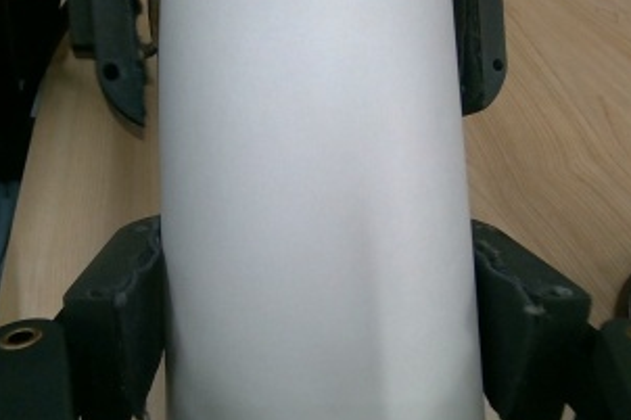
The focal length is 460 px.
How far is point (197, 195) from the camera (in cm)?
7.5
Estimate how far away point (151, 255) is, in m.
0.08
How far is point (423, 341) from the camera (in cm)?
6.9
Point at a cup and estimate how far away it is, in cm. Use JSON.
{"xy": [316, 201], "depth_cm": 6.9}
